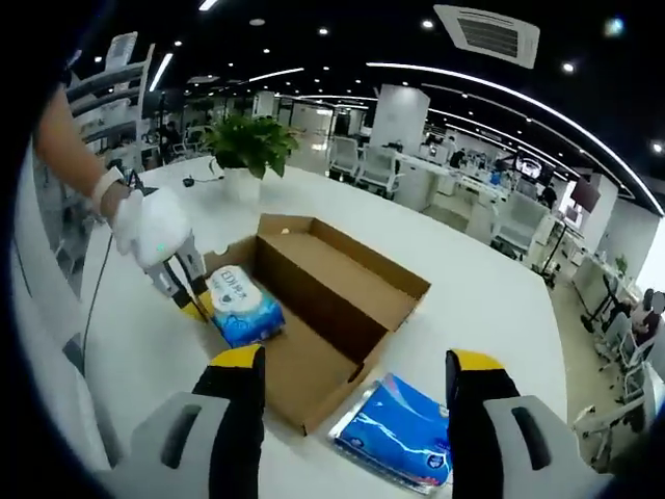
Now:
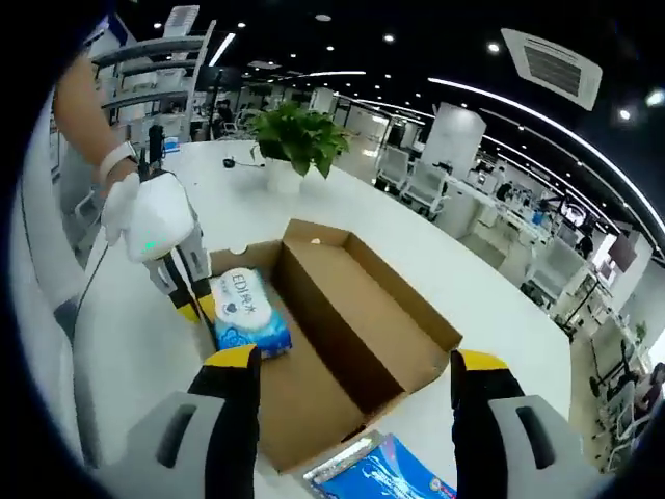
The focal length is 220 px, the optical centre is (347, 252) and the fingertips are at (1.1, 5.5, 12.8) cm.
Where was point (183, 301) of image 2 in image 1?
[185, 301]
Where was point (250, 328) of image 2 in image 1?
[247, 311]
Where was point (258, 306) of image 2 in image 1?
[248, 292]
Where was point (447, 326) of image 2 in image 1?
[415, 279]
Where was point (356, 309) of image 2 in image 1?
[335, 278]
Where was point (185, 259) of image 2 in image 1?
[183, 262]
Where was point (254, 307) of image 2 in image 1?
[245, 293]
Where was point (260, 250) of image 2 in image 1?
[239, 247]
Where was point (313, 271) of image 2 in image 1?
[290, 255]
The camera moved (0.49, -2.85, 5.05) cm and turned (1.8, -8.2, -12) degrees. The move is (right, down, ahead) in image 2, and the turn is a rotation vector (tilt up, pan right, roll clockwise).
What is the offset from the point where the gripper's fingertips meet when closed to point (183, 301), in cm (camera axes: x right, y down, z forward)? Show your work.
In image 1: (185, 301)
Lens distortion: large, but it has little effect on this depth
Corrected for the turn = (185, 301) rotated by (-1.8, 8.2, 12) degrees = (222, 275)
Parallax in x = 222 - 183 = 39 px
Pixels from centre = 222 - 347 = -125 px
Depth = (focal length × move right - pixels from centre × move ahead) / parallax = (220 × 0.49 - (-125) × 5.05) / 39 = (107.8 - (-631.25)) / 39 = 739.05 / 39 = 18.9 cm
Right of the camera ≈ -18.3 cm
Down from the camera ≈ 5.5 cm
Offset = (right, down, depth) - fingertips = (-18.3, 5.5, 18.9) - (1.1, 5.5, 12.8) = (-19.4, 0.0, 6.1) cm
Is that point where the fingertips would close? no
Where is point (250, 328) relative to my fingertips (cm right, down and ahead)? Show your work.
In image 1: (247, 311)
Lens distortion: too large to triangulate
Depth ≈ 23.5 cm
Right of the camera ≈ -11.8 cm
Down from the camera ≈ 9.2 cm
Offset = (right, down, depth) - fingertips = (-11.8, 9.2, 23.5) - (1.1, 5.5, 12.8) = (-12.9, 3.7, 10.7) cm
Is that point where the fingertips would close? no
